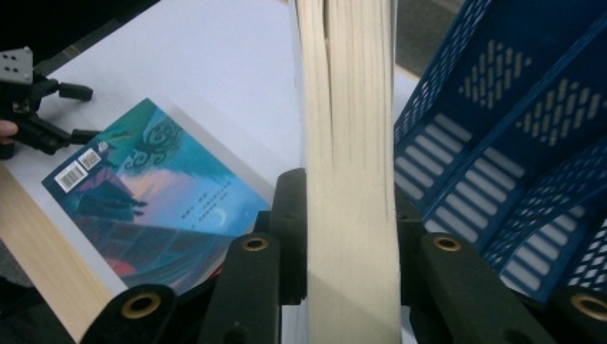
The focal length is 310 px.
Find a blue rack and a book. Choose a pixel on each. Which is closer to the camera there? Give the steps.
Blue rack: pixel (526, 39), depth ~ 31.4 cm
Book: pixel (152, 197), depth ~ 37.1 cm
Depths: 31.4 < 37.1
Closer: blue rack
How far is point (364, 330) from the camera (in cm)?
6.9
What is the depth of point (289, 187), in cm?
9.7
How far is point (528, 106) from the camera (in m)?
0.360
